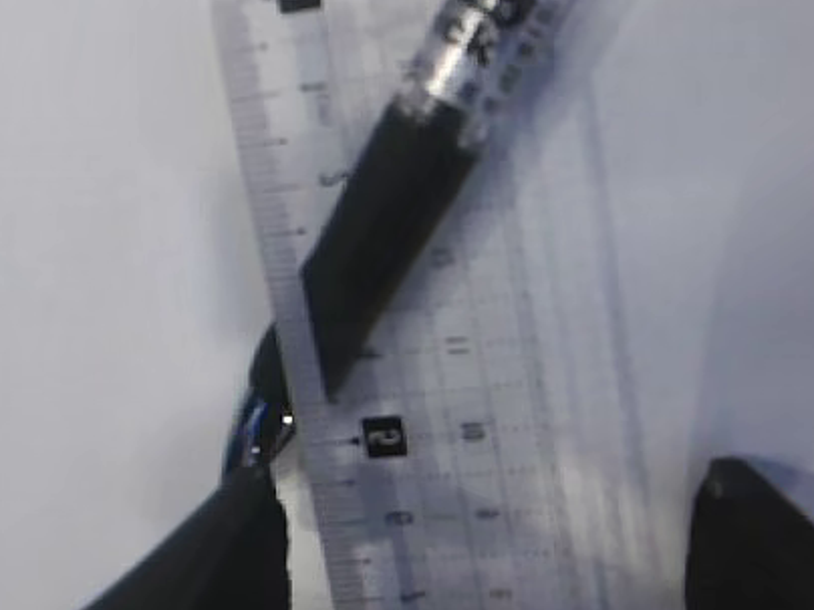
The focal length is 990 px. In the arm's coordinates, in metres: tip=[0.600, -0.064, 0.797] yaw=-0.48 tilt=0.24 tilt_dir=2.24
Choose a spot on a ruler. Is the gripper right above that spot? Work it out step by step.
Ruler: at (478, 538)
Where the gripper would land: (484, 490)
Error right in the picture ≈ 0.000 m
Error up in the picture ≈ -0.003 m
Picture right, in the arm's axes = (cos(yaw), sin(yaw)) = (cos(-0.48), sin(-0.48)) = (0.887, -0.462)
Picture up, in the arm's axes = (-sin(yaw), cos(yaw)) = (0.462, 0.887)
Move = error right * picture right + error up * picture up = 0.000 * (0.887, -0.462) + (-0.003) * (0.462, 0.887) = (-0.001, -0.003) m
Target = tip + move = (0.600, -0.064) + (-0.001, -0.003) = (0.599, -0.067) m
Distance to move = sqrt((-0.001)^2 + (-0.003)^2) = 0.003 m
Lined up (within 0.02 m)? 0.003 < 0.02, so yes
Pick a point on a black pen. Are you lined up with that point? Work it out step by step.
Black pen: at (500, 15)
Where the gripper would land: (484, 490)
Error right in the picture ≈ 0.001 m
Error up in the picture ≈ 0.056 m
Picture right, in the arm's axes = (cos(yaw), sin(yaw)) = (cos(-0.48), sin(-0.48)) = (0.887, -0.462)
Picture up, in the arm's axes = (-sin(yaw), cos(yaw)) = (0.462, 0.887)
Move = error right * picture right + error up * picture up = 0.001 * (0.887, -0.462) + 0.056 * (0.462, 0.887) = (0.027, 0.049) m
Target = tip + move = (0.600, -0.064) + (0.027, 0.049) = (0.627, -0.015) m
Distance to move = sqrt(0.027^2 + 0.049^2) = 0.056 m
Lined up (within 0.02 m)? 0.056 >= 0.02, so no
